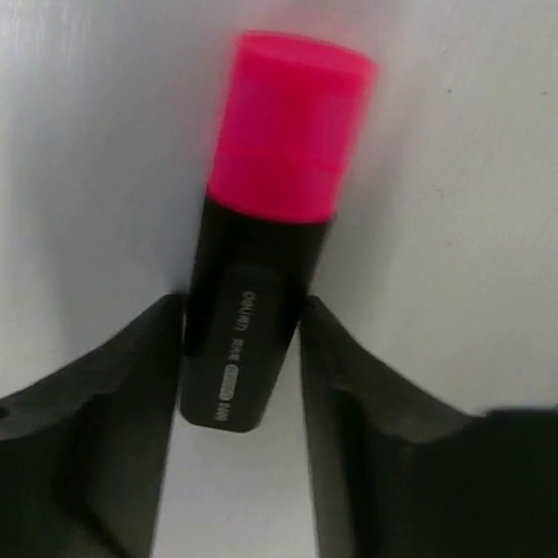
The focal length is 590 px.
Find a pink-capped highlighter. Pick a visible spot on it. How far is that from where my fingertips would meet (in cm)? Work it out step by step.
Where the fingertips would meet: pixel (238, 307), depth ~ 14.9 cm
Pink-capped highlighter: pixel (299, 88), depth ~ 10.1 cm
Ahead = object depth - fingertip depth = 10.1 - 14.9 = -4.8 cm
Right of the fingertips ~ 1.2 cm
Down from the fingertips ~ -4.4 cm
Total distance = sqrt(ahead**2 + right**2 + down**2) = sqrt((-4.8)**2 + 1.2**2 + (-4.4)**2) = 6.6 cm
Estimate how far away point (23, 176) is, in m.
0.128
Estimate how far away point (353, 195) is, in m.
0.129
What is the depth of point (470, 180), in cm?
12.7
